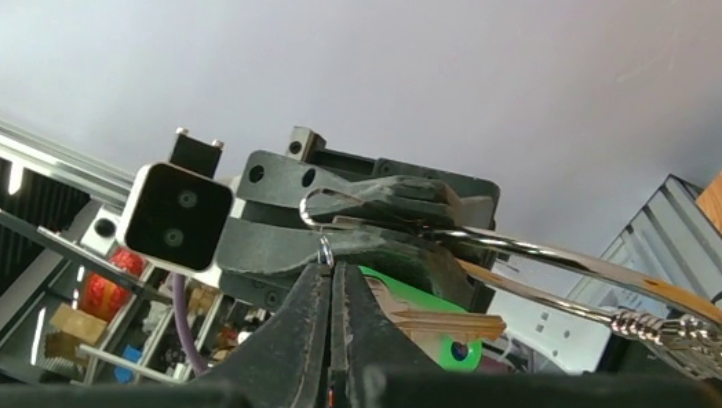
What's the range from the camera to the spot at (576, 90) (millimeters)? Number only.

636

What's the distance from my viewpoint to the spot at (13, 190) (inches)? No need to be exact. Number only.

153

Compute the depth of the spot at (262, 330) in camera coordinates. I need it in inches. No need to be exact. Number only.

4

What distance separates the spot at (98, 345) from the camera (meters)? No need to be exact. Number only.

4.04

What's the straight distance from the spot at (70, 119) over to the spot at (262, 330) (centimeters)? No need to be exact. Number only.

71

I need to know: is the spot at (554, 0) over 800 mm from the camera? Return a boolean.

False

